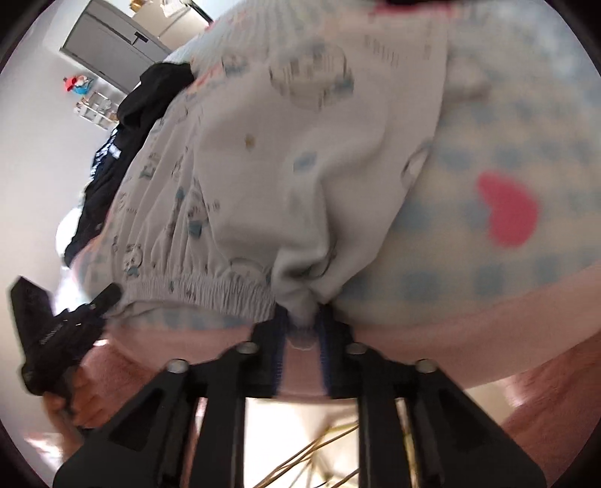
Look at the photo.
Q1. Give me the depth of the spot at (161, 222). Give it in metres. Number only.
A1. 0.171

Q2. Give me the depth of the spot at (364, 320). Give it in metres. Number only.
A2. 0.092

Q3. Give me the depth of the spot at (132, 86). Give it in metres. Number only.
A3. 1.768

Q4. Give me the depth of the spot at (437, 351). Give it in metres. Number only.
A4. 0.074

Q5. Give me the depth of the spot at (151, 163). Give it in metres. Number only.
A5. 0.234

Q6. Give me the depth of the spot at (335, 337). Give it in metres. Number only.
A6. 0.083

